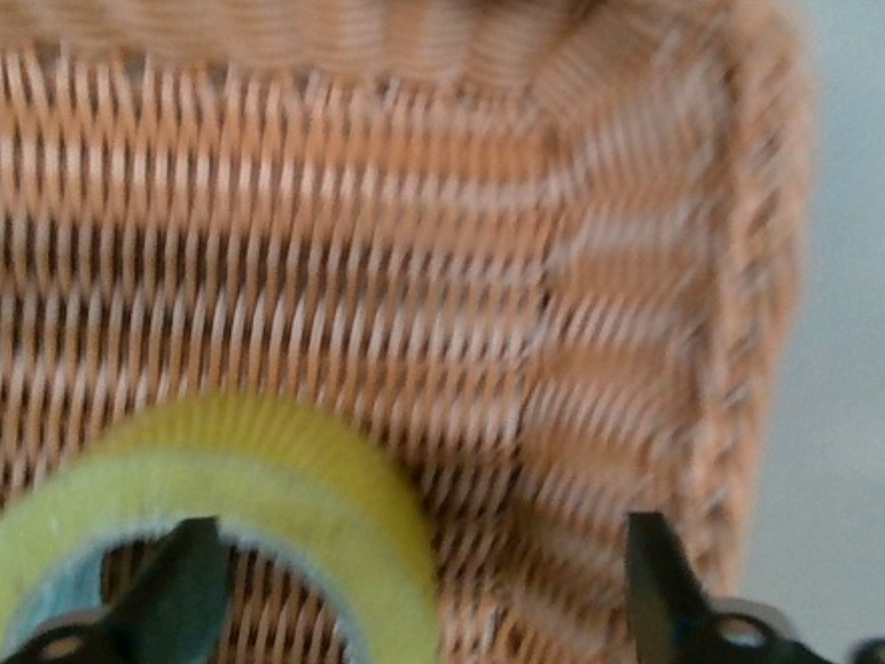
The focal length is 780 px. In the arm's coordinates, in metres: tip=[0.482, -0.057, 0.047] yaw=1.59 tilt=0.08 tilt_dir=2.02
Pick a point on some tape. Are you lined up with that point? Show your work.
Tape: pixel (298, 491)
Spot straight below the gripper: (421, 463)
Error right in the picture ≈ -0.026 m
Error up in the picture ≈ 0.010 m, after correcting for the viewing angle (in raw pixels, the point is below the landing spot)
Picture right, in the arm's axes = (cos(yaw), sin(yaw)) = (cos(1.59), sin(1.59)) = (-0.019, 1.000)
Picture up, in the arm's axes = (-sin(yaw), cos(yaw)) = (-1.000, -0.019)
Move = error right × picture right + error up × picture up = -0.026 × (-0.019, 1.000) + 0.010 × (-1.000, -0.019) = (-0.010, -0.026) m
Target = tip + move = (0.482, -0.057) + (-0.010, -0.026) = (0.472, -0.083) m
Length of the move = √((-0.010)² + (-0.026)²) = 0.028 m
Lined up (within 0.02 m)? 0.028 ≥ 0.02, so no
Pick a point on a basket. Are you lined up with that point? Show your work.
Basket: pixel (437, 161)
Spot straight below the gripper: (421, 463)
Error right in the picture ≈ 0.006 m
Error up in the picture ≈ 0.080 m
Picture right, in the arm's axes = (cos(yaw), sin(yaw)) = (cos(1.59), sin(1.59)) = (-0.019, 1.000)
Picture up, in the arm's axes = (-sin(yaw), cos(yaw)) = (-1.000, -0.019)
Move = error right × picture right + error up × picture up = 0.006 × (-0.019, 1.000) + 0.080 × (-1.000, -0.019) = (-0.080, 0.004) m
Target = tip + move = (0.482, -0.057) + (-0.080, 0.004) = (0.402, -0.053) m
Length of the move = √((-0.080)² + 0.004²) = 0.080 m
Lined up (within 0.02 m)? 0.080 ≥ 0.02, so no
